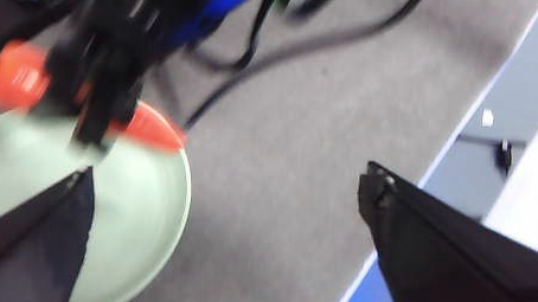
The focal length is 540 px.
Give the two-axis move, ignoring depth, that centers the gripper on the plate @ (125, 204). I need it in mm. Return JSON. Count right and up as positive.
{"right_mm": -86, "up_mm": -187}
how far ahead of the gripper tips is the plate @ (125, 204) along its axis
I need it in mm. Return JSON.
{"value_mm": 266}
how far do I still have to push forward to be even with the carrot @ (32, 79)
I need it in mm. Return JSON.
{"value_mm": 163}
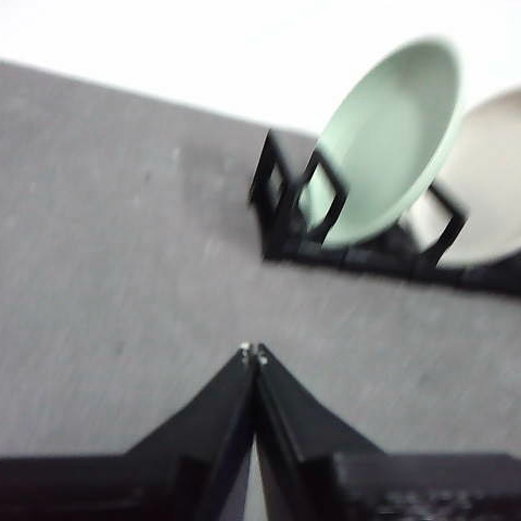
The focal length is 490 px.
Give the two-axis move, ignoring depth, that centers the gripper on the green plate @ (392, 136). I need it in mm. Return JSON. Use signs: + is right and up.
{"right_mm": 132, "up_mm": 19}
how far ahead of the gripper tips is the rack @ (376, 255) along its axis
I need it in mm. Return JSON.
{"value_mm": 317}
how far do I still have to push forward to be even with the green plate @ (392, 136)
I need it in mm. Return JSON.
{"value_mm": 368}
